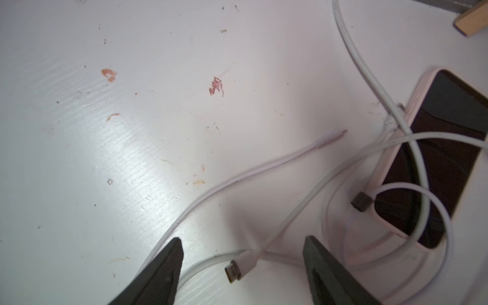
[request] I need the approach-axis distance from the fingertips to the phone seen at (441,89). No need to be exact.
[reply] Around 11 cm
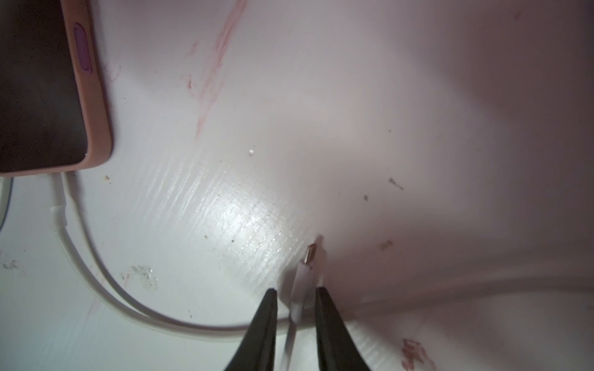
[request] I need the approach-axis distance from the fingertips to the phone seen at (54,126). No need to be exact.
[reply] Around 4 cm
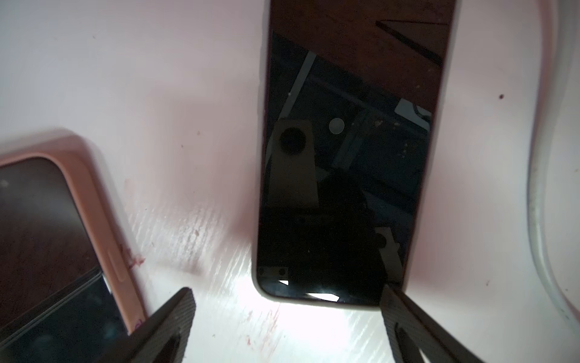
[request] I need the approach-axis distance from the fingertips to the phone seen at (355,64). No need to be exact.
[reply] Around 4 cm
